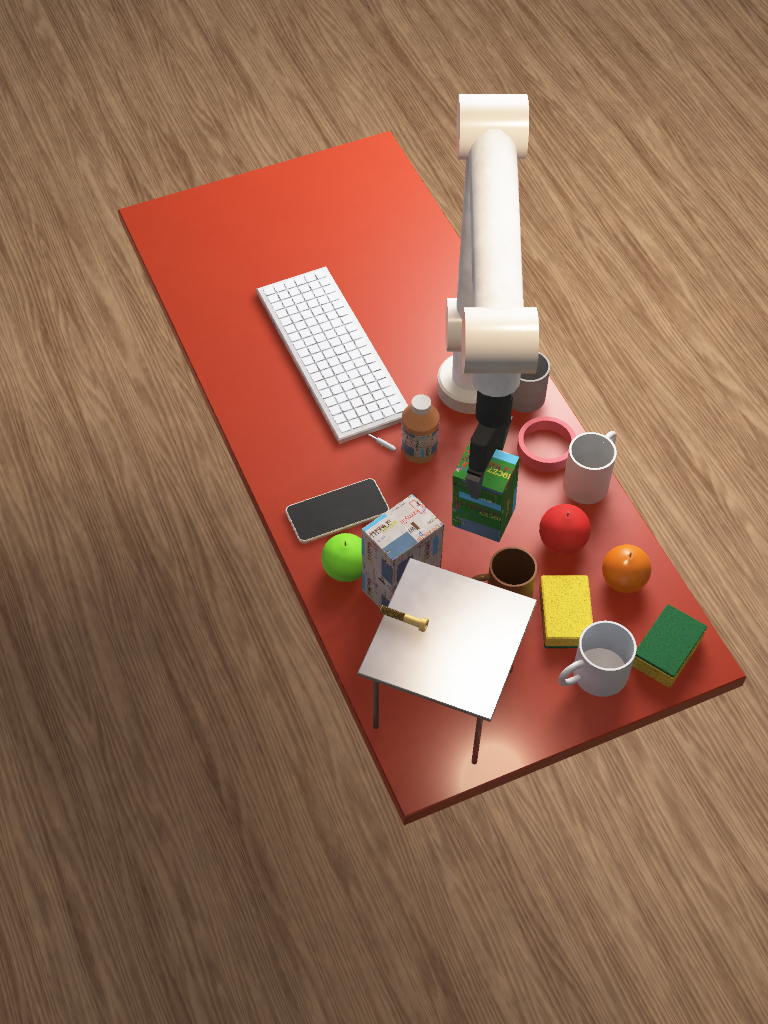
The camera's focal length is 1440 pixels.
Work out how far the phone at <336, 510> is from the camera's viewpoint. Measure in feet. 7.2
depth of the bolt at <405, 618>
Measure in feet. 6.2
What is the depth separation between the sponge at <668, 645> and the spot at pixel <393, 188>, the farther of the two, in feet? 1.9
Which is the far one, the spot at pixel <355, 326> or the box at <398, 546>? spot at pixel <355, 326>
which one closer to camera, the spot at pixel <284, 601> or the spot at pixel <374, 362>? spot at pixel <374, 362>
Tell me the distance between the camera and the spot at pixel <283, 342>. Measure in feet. 7.9
